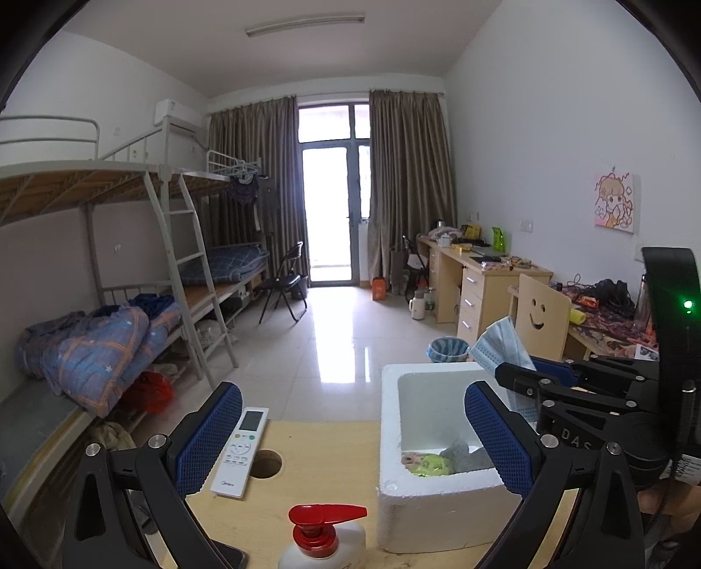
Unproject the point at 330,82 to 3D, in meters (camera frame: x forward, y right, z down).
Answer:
(2.673, -0.295, -2.968)

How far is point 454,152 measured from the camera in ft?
9.341

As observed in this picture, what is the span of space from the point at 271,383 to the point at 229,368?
403mm

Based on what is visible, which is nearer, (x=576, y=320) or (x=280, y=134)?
(x=576, y=320)

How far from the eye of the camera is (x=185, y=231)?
109.84 inches

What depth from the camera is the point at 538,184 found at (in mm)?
1418

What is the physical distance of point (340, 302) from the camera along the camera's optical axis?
3093mm

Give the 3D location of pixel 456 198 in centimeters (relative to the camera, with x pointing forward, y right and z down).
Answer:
(307.5, 132.7, -135.8)

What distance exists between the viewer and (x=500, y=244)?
2.052 meters

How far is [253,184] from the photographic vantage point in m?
2.347

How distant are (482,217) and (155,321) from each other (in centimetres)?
290.5

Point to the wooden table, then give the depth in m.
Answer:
(329, 455), 0.353 m

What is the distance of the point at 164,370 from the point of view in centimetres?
151.8

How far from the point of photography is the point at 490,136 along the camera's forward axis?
193.0cm

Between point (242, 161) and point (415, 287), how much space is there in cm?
232.8

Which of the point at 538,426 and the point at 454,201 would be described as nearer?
the point at 538,426

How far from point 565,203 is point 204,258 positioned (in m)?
2.346

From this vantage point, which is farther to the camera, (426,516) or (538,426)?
(426,516)
